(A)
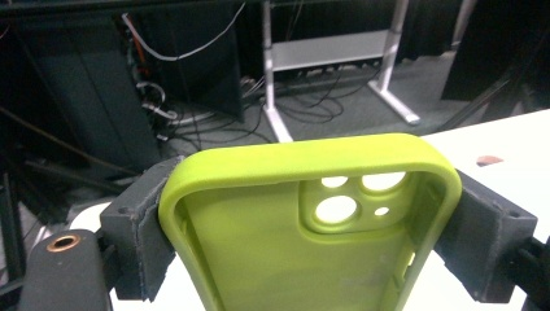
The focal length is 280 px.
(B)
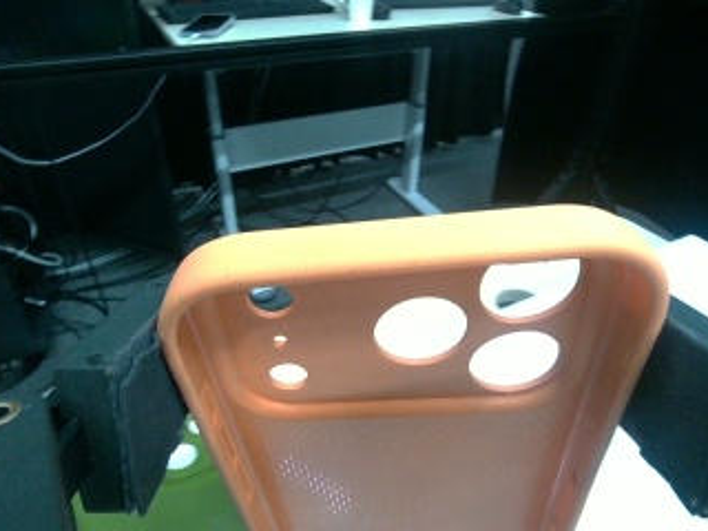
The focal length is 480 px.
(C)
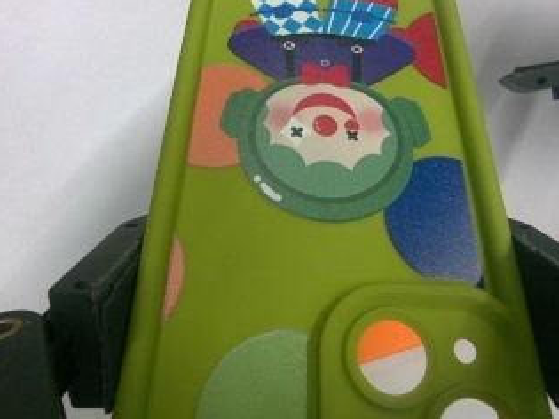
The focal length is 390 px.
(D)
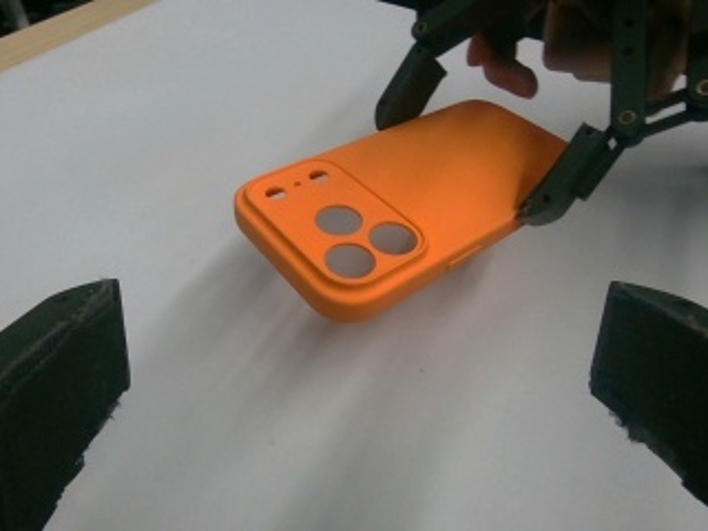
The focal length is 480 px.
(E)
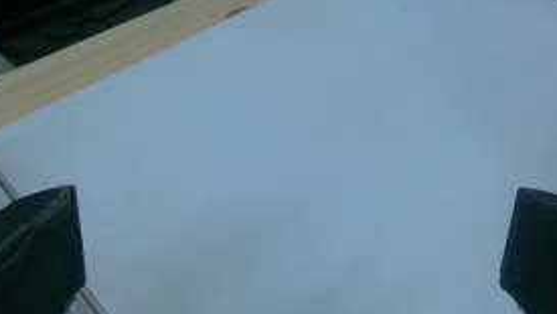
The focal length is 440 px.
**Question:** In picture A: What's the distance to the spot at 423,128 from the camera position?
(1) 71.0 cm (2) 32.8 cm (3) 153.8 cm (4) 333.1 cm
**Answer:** (3)

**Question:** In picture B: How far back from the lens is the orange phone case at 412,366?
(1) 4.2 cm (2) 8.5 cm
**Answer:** (2)

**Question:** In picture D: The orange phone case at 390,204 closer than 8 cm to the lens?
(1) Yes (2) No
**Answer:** (2)

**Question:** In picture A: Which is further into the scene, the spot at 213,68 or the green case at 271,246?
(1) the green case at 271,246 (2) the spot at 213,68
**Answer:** (2)

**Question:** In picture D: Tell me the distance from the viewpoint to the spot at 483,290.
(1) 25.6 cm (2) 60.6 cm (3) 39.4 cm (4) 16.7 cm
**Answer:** (1)

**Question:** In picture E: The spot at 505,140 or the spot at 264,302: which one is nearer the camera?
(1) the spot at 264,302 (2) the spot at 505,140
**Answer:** (1)

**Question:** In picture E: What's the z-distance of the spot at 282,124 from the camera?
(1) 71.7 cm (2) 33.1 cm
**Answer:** (2)

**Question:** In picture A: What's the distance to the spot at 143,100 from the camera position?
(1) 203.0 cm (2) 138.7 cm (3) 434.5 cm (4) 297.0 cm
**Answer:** (2)

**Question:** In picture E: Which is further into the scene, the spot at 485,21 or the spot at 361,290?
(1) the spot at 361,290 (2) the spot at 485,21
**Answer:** (2)

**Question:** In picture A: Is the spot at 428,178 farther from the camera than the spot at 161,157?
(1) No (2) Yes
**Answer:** (1)

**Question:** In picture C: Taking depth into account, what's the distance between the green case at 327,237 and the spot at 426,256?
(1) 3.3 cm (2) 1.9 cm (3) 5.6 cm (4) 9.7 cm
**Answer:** (2)

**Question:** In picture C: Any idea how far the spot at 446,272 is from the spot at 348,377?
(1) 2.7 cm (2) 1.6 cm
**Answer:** (1)

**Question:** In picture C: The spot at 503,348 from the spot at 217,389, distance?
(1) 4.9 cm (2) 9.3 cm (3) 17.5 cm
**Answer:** (1)

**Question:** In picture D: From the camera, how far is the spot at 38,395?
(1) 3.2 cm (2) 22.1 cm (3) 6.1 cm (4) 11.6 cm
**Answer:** (3)

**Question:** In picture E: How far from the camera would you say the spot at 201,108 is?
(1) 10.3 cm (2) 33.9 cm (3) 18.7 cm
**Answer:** (2)

